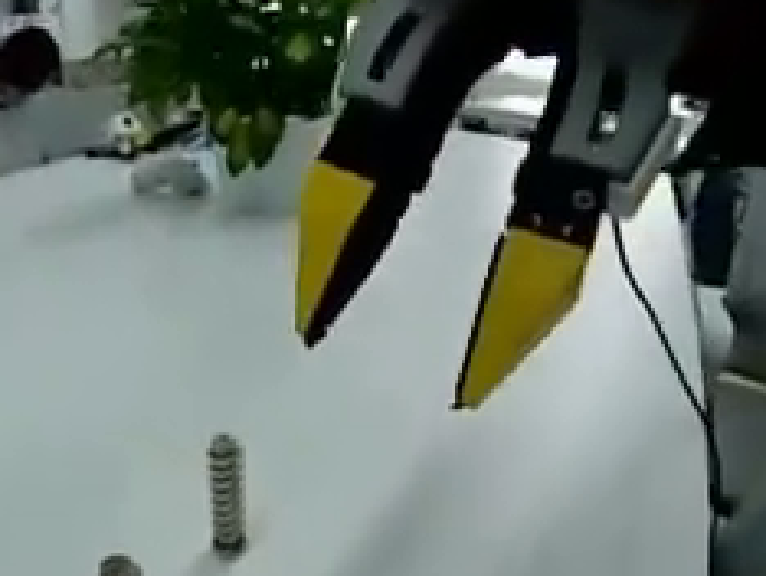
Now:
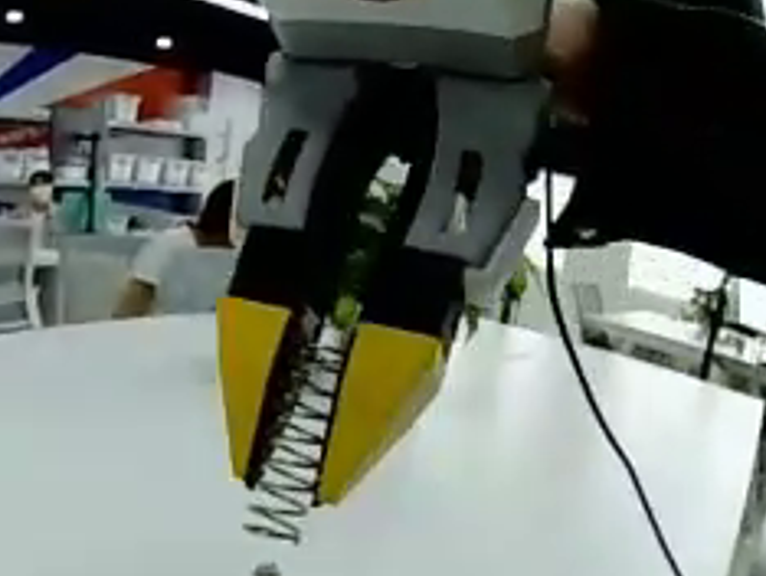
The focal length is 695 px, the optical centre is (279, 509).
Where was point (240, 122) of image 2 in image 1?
out of view
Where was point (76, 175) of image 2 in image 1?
out of view
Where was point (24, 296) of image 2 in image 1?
out of view
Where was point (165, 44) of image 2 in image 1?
out of view
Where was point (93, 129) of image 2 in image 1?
out of view
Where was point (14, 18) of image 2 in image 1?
out of view
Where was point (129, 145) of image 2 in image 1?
out of view
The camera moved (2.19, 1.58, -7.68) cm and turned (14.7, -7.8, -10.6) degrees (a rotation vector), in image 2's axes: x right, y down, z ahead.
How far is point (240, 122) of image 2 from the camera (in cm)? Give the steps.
In image 1: out of view, so can't triangulate
Estimated depth ~ 621.7 cm
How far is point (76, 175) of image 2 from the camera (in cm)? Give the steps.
In image 1: out of view, so can't triangulate
Estimated depth ~ 420.6 cm
